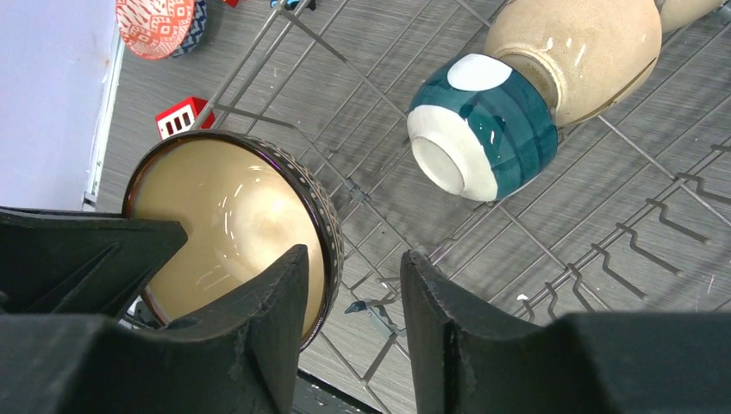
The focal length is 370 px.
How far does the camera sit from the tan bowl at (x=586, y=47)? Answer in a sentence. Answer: Seen from the camera, the tan bowl at (x=586, y=47) lies at a depth of 23.2 centimeters.
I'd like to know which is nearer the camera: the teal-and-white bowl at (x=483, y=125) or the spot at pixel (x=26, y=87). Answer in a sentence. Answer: Between the teal-and-white bowl at (x=483, y=125) and the spot at pixel (x=26, y=87), the one that comes first in depth is the teal-and-white bowl at (x=483, y=125).
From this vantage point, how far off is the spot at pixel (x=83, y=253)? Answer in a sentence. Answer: The depth of the spot at pixel (x=83, y=253) is 15.7 centimeters.
